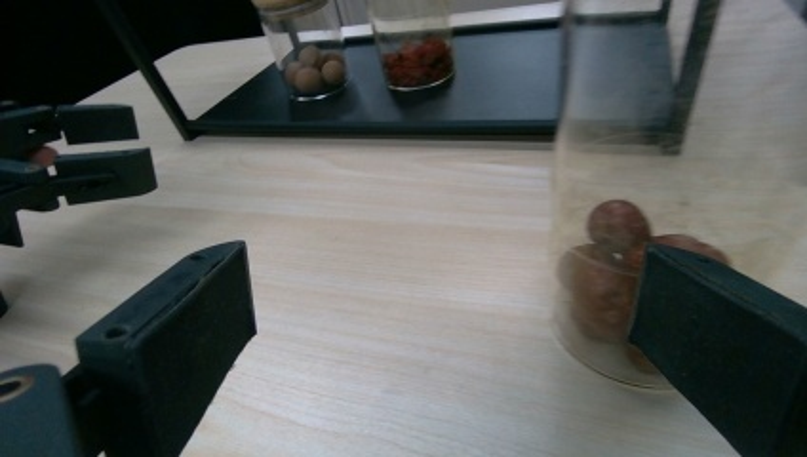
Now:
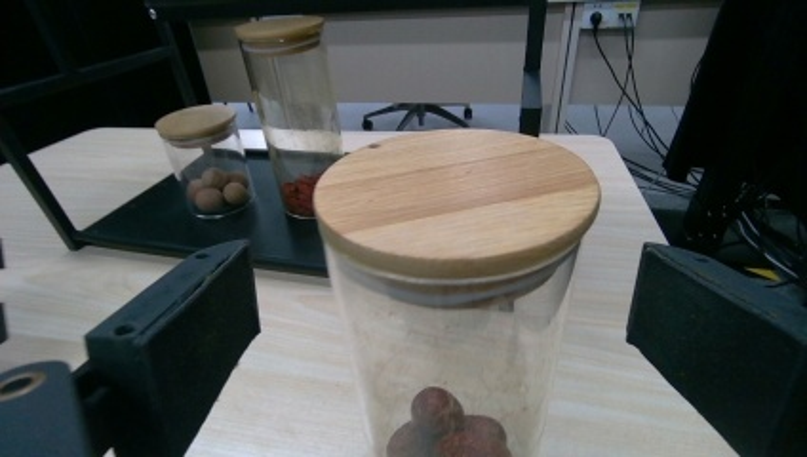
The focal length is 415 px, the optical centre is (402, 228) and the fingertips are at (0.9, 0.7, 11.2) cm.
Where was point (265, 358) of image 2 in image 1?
[395, 211]
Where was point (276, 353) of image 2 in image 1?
[406, 206]
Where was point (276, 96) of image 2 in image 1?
out of view
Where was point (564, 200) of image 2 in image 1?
out of view
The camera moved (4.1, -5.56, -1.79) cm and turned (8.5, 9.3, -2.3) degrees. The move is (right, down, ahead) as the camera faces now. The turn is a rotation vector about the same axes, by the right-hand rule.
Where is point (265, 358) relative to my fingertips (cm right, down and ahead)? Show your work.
Match in image 1: (395, 211)
Lens distortion: small
Corrected for the turn = (395, 211) rotated by (-8.5, -9.3, 2.3) degrees = (326, 271)
Shift in y = 271 − 358 = -87 px
Pixels from centre = 271 − 228 = 43 px
Depth = (focal length × move down − pixels from centre × move ahead) ÷ shift = (415 × (-5.56) − 43 × (-1.79)) ÷ (-87) = (-2307.4 − (-76.97)) ÷ (-87) = -2230.43 ÷ (-87) = 25.6 cm
Right of the camera = (x − centre x) × depth ÷ focal length = (265 − 402) × 25.6 ÷ 415 = -8.5 cm
Down from the camera = (y − centre y) × depth ÷ focal length = (358 − 228) × 25.6 ÷ 415 = 8.0 cm
Offset = (right, down, depth) − fingertips = (-8.5, 8.0, 25.6) − (0.9, 0.7, 11.2) = (-9.4, 7.3, 14.4) cm
If I closed now, would that point be between the fingertips? no
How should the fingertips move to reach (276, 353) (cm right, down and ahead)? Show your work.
Match in image 1: (406, 206)
Lens distortion: small
Corrected for the turn = (406, 206) rotated by (-8.5, -9.3, 2.3) degrees = (338, 267)
Shift in y = 267 − 353 = -86 px
Pixels from centre = 267 − 228 = 39 px
Depth = (focal length × move down − pixels from centre × move ahead) ÷ shift = (415 × (-5.56) − 39 × (-1.79)) ÷ (-86) = (-2307.4 − (-69.81)) ÷ (-86) = -2237.59 ÷ (-86) = 26.0 cm
Right of the camera = (x − centre x) × depth ÷ focal length = (276 − 402) × 26.0 ÷ 415 = -7.9 cm
Down from the camera = (y − centre y) × depth ÷ focal length = (353 − 228) × 26.0 ÷ 415 = 7.8 cm
Offset = (right, down, depth) − fingertips = (-7.9, 7.8, 26.0) − (0.9, 0.7, 11.2) = (-8.8, 7.1, 14.8) cm
If I closed now, would that point be between the fingertips? no
